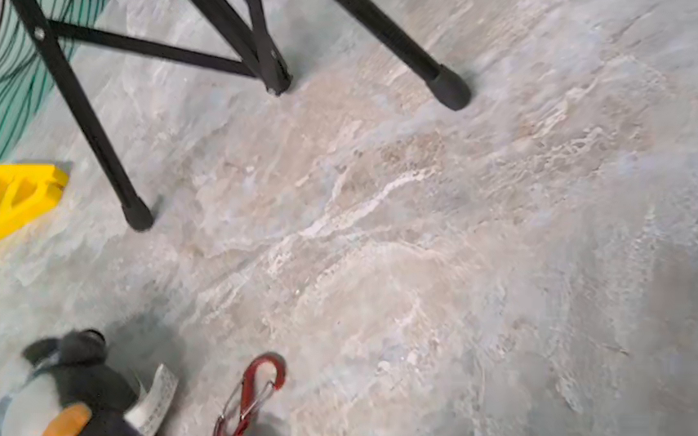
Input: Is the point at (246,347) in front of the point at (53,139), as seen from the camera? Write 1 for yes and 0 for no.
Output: 1
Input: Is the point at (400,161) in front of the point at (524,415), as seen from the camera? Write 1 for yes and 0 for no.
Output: 0
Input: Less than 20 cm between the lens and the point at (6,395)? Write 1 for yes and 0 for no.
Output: 0
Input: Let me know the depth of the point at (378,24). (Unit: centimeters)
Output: roughly 30 cm
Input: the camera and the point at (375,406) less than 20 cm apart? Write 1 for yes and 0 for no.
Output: 0
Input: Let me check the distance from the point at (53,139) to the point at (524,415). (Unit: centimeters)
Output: roughly 54 cm
